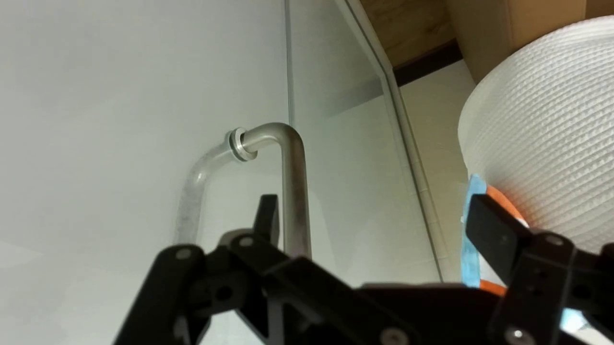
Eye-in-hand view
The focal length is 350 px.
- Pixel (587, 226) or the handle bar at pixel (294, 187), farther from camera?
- Pixel (587, 226) is deeper.
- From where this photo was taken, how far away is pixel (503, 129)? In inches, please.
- Looks like 19.4 in.
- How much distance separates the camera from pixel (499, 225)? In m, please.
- Somewhere near 0.134 m.
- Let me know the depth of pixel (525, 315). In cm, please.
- 7.5 cm or so.
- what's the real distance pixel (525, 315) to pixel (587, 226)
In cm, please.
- Estimated: 40.8 cm.
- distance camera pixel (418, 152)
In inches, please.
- Around 43.5 in.
